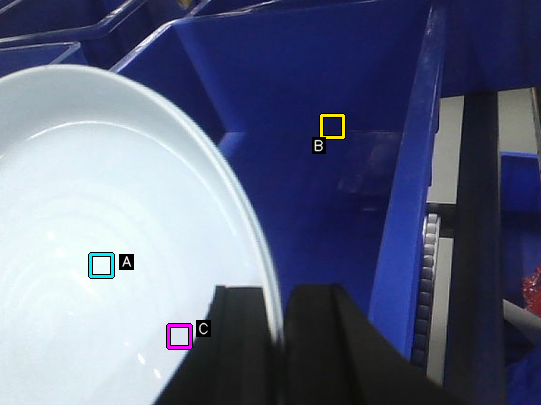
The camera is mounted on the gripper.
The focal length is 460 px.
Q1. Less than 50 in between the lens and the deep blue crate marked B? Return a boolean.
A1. true

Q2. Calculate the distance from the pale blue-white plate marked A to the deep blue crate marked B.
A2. 19.7 in

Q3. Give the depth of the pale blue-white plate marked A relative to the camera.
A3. 6.3 in

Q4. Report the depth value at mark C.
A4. 5.9 in

